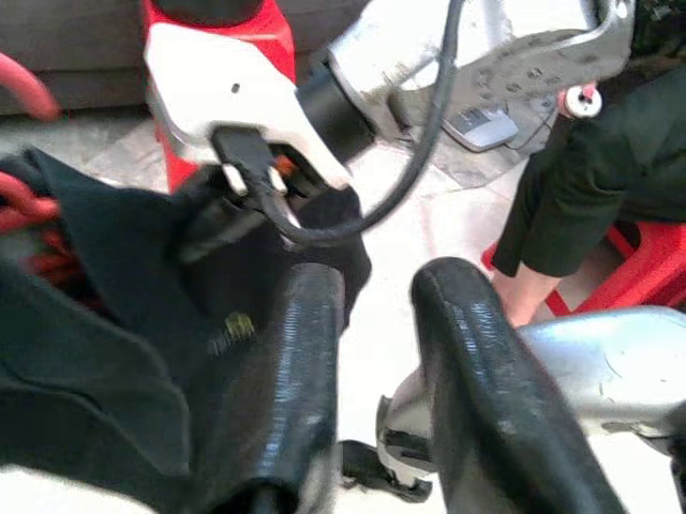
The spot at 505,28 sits 19.0 cm from the camera.
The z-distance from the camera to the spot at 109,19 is 90.8 cm.
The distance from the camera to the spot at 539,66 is 20.5 cm.
